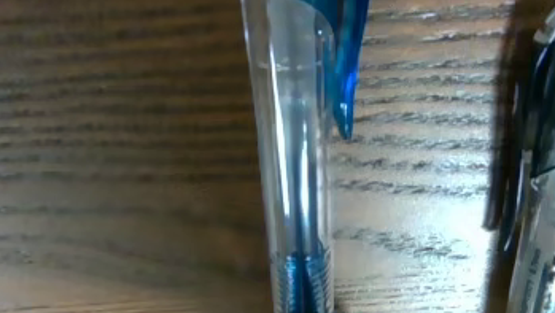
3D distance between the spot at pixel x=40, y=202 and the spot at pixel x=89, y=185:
1 centimeter
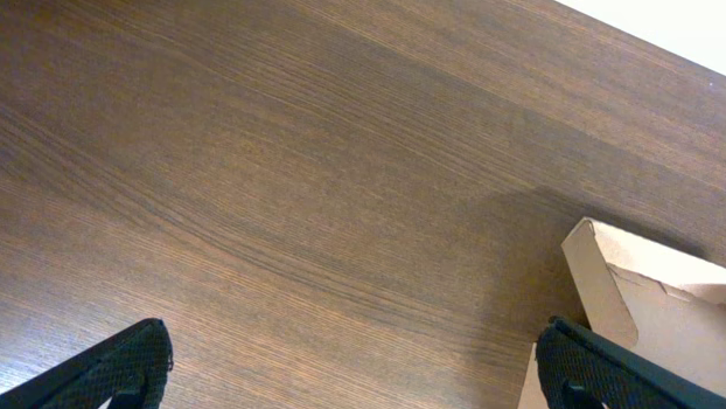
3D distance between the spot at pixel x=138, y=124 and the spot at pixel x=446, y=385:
39 centimeters
